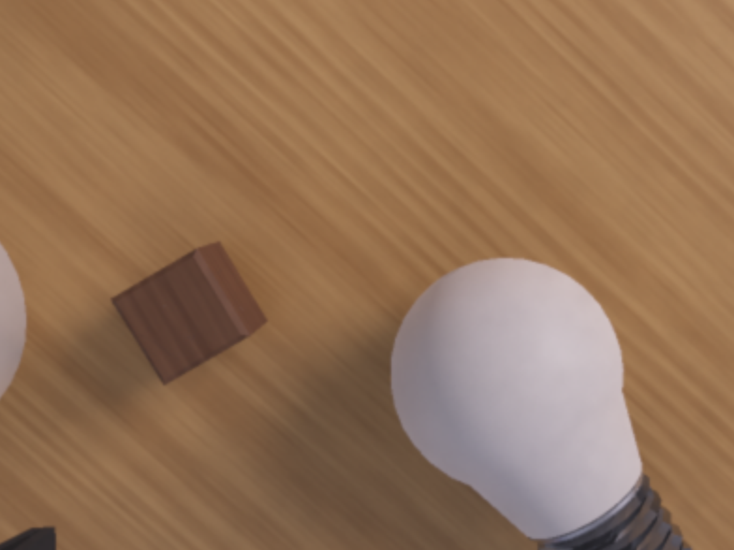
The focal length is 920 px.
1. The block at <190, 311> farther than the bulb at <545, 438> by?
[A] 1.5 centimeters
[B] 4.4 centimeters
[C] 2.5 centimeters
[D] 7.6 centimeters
[C]
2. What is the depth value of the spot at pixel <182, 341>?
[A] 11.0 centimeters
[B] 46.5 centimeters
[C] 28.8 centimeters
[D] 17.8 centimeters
[D]
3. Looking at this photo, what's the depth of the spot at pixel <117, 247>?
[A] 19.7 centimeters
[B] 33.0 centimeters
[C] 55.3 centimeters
[A]
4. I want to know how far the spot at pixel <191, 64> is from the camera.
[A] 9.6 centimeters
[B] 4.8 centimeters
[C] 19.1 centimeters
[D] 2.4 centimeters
[C]
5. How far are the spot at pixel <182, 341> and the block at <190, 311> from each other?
0.6 centimeters
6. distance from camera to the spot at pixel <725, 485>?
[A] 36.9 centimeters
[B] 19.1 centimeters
[B]
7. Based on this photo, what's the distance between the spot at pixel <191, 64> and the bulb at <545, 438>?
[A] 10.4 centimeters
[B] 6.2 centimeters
[A]
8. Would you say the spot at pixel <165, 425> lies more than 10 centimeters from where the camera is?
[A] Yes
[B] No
[A]
